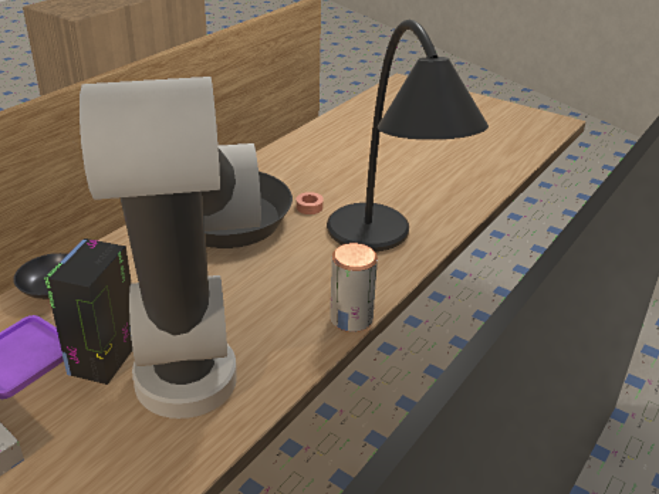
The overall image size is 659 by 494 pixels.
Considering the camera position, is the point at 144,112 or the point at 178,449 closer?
the point at 144,112

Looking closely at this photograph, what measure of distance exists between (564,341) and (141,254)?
0.603m

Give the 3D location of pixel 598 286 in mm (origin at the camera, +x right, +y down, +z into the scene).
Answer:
(402, 58, 1110)

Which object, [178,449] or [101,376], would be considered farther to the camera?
[101,376]

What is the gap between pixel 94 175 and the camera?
617 millimetres

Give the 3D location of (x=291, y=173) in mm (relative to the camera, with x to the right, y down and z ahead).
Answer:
(-79, -153, 1501)

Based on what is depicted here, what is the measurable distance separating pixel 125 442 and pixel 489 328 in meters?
0.485

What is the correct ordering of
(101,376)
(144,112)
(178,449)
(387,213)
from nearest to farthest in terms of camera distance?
(144,112) < (178,449) < (101,376) < (387,213)

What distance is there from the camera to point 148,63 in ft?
5.191

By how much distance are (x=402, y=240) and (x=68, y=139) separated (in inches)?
28.81

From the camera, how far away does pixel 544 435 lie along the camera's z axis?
46.27 inches

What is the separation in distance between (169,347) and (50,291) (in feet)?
0.581

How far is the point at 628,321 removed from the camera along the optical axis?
1.618 metres

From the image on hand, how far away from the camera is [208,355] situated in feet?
3.010

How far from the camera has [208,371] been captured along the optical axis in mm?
962

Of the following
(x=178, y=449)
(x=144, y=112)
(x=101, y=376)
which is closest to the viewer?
(x=144, y=112)

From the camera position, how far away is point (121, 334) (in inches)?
39.46

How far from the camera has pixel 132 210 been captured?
69.8 centimetres

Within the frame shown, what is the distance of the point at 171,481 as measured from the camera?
86.5 cm

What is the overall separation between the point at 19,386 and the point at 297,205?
1.988 feet

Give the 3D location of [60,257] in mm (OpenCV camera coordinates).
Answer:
(-452, 18, 1192)

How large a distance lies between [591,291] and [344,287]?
358mm
